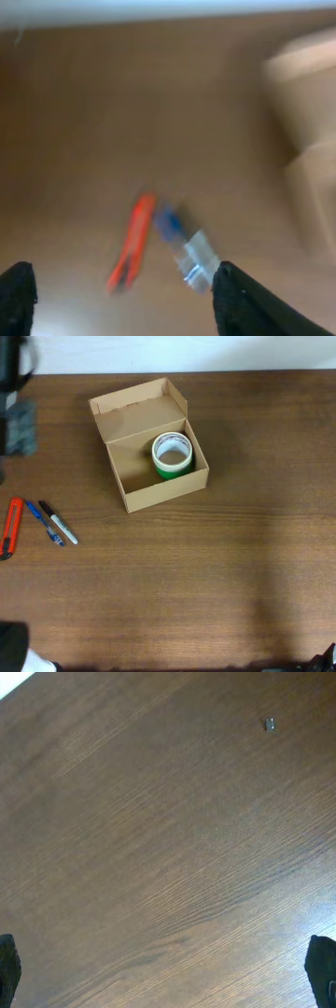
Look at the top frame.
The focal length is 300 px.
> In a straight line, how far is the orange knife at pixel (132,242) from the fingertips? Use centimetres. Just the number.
39.3
